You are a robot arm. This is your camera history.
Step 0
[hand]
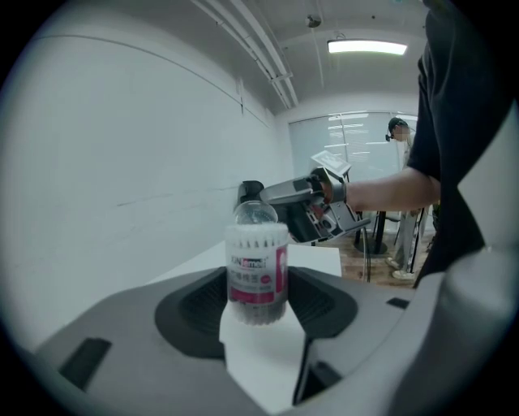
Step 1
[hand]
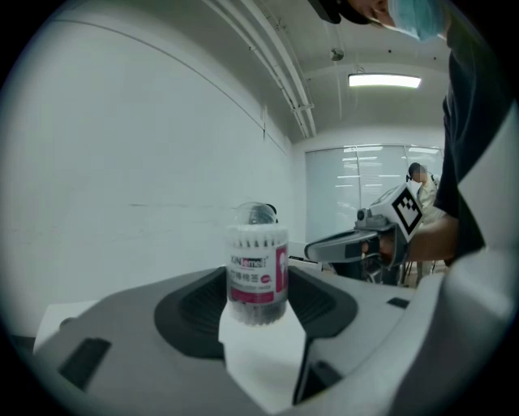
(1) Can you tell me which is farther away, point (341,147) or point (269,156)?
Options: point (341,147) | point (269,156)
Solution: point (341,147)
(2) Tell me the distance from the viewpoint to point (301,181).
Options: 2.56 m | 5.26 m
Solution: 2.56 m
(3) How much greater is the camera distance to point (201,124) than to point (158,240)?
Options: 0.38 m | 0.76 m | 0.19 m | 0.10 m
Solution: 0.19 m
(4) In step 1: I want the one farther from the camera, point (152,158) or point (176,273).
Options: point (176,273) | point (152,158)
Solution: point (176,273)
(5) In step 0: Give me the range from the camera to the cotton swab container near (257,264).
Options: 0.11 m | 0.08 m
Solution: 0.08 m
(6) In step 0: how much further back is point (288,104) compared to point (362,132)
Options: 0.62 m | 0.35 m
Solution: 0.35 m
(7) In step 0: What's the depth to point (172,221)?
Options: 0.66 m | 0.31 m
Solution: 0.66 m
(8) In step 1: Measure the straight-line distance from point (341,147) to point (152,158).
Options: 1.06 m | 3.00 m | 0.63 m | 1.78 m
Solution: 3.00 m
